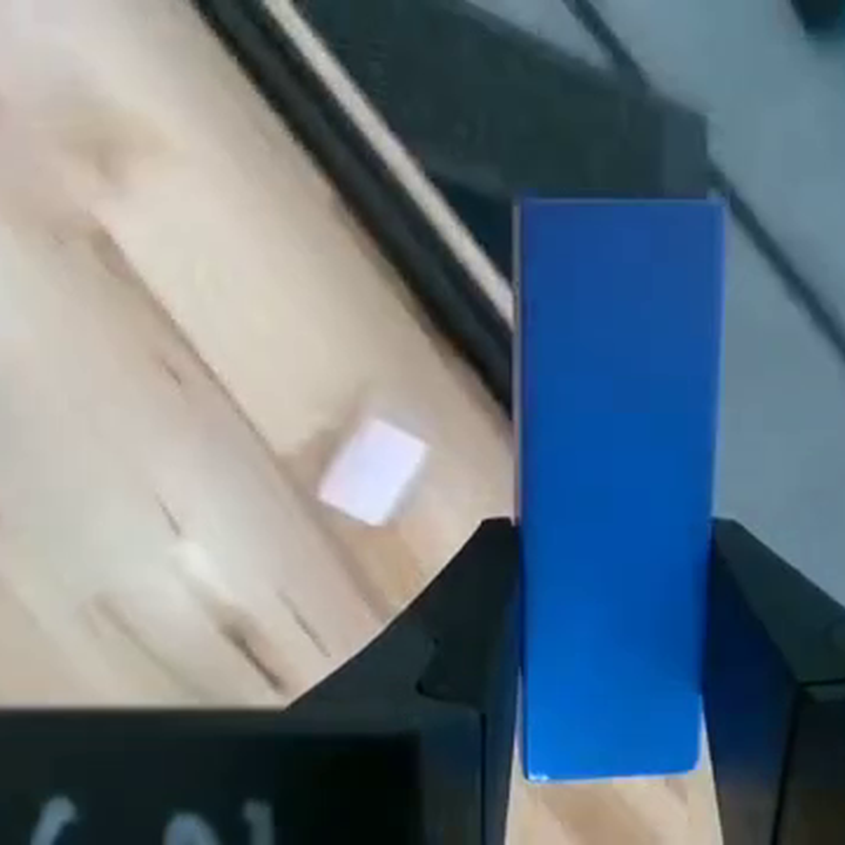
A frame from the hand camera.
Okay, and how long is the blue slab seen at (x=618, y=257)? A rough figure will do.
7 cm.

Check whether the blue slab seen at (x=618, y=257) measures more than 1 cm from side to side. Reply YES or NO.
YES.

